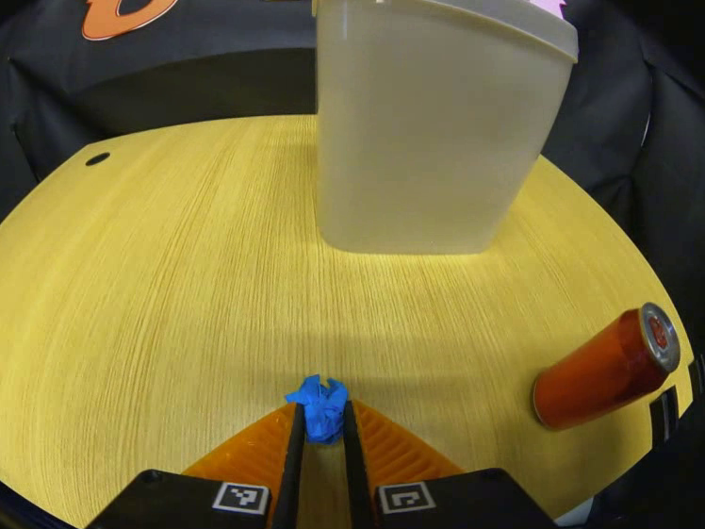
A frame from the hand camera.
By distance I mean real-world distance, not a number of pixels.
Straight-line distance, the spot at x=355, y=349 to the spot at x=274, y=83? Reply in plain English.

In the real scene, the spot at x=355, y=349 and the spot at x=274, y=83 are separated by 23.3 inches, point to point.

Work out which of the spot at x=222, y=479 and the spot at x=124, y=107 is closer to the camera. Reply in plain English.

Of the two, the spot at x=222, y=479 and the spot at x=124, y=107, the one nearest the camera is the spot at x=222, y=479.

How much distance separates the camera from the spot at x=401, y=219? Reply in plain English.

From the lens, the spot at x=401, y=219 is about 10.5 inches away.

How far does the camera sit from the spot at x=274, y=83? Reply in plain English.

The range from the camera to the spot at x=274, y=83 is 19.7 inches.

